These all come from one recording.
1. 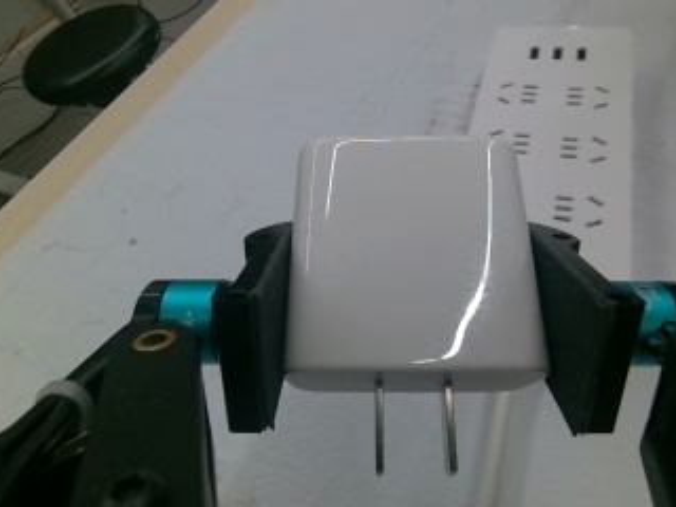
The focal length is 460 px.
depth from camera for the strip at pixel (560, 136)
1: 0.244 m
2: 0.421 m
1

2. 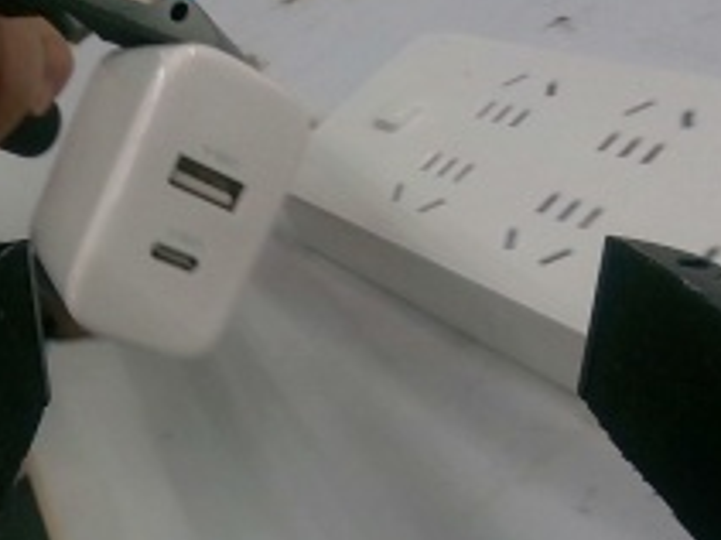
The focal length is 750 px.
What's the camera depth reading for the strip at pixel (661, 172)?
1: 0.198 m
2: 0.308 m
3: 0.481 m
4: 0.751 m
1

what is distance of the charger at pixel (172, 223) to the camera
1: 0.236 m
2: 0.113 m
2

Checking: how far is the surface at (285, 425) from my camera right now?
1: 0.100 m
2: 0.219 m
2

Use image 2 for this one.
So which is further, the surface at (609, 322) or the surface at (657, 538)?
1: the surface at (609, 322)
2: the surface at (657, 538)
2

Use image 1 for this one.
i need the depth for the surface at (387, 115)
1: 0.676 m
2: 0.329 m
2

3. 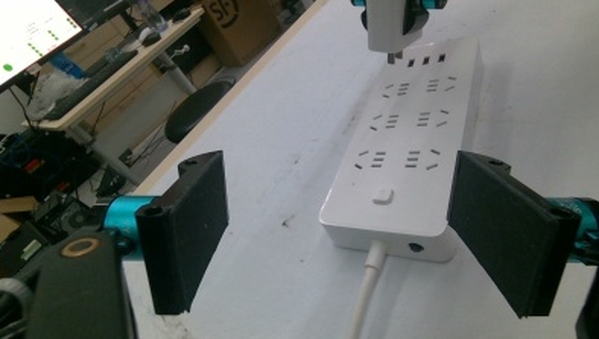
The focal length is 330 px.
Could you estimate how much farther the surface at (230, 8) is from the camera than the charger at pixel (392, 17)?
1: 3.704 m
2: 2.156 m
2

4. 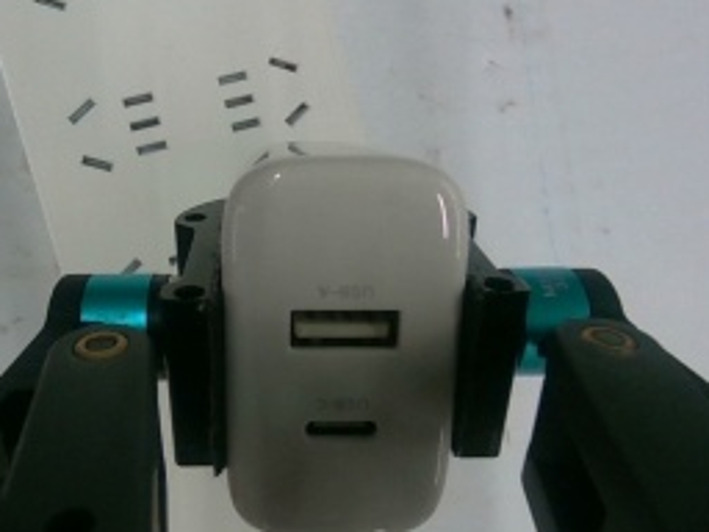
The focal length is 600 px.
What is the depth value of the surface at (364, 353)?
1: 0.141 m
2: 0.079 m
2

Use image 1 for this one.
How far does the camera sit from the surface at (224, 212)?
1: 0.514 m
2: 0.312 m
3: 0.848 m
2

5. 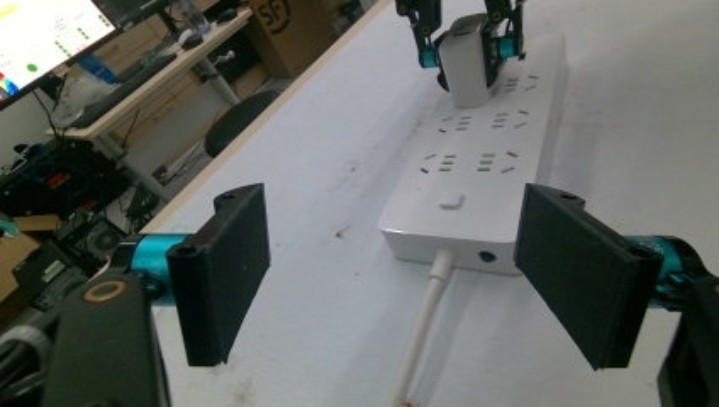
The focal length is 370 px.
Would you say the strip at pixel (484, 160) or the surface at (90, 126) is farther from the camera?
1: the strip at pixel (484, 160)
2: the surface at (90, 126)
2

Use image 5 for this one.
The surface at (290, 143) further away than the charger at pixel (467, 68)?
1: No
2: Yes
2

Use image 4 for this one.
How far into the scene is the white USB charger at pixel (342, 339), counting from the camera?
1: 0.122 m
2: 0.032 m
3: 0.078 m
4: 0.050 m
3

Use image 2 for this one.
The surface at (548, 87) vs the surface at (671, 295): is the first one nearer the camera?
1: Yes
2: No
2

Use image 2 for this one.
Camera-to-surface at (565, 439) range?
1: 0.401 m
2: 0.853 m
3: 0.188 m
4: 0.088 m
3

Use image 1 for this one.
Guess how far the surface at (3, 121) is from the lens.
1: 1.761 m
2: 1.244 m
1

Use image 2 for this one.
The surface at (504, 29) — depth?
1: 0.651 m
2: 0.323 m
2

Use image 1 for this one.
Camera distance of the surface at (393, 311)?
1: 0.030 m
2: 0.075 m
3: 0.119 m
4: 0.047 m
2

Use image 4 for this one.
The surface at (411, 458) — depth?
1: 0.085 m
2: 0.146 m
1

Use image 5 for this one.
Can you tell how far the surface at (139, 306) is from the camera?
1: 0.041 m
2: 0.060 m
2

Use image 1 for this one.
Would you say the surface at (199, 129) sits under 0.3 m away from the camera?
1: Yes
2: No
2

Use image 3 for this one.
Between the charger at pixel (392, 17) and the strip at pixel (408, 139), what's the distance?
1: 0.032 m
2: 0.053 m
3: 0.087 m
3

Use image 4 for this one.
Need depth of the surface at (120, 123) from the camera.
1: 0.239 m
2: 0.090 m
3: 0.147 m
3

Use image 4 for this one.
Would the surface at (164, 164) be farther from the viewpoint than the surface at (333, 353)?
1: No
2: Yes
2

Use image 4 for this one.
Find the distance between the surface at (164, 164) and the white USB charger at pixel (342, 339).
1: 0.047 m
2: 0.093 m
2

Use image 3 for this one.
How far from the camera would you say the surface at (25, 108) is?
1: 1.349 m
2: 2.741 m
1

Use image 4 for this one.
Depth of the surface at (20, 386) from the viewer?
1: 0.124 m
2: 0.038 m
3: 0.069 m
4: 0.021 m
3

